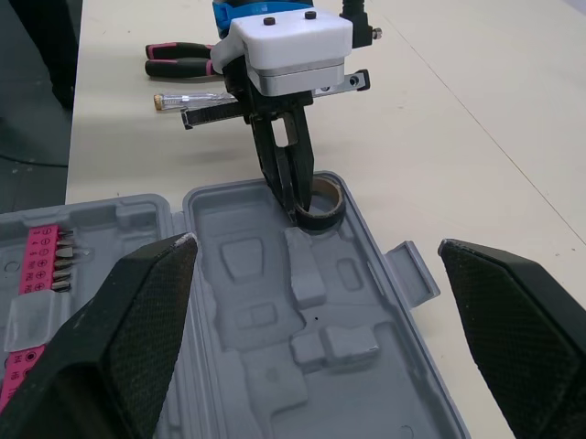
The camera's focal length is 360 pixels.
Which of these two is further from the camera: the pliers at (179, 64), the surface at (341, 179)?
pliers at (179, 64)
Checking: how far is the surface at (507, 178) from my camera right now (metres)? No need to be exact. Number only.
0.33
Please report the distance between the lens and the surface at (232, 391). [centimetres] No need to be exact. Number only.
18
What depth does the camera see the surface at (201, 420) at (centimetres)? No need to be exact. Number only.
17
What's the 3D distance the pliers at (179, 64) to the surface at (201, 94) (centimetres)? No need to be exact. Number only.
5
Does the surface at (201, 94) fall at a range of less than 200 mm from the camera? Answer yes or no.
No
